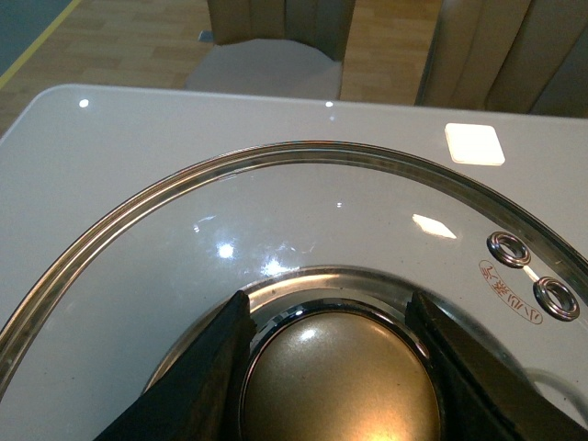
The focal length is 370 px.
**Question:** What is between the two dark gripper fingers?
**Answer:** A round, shiny brass-coloured knob

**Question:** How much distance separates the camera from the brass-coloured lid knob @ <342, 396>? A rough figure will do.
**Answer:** roughly 0.08 meters

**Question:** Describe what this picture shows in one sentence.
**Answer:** A close view of a shiny round lid with a brass-coloured knob between dark gripper fingers, above a white table with a chair and wooden floor behind it.

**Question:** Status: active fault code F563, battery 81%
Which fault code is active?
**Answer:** F563

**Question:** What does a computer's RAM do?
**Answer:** Holds data temporarily while in use

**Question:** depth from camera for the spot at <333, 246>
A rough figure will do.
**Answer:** roughly 0.17 meters

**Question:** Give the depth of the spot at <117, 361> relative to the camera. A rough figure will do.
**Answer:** roughly 0.15 meters

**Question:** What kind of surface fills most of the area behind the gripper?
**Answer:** A plain white tabletop

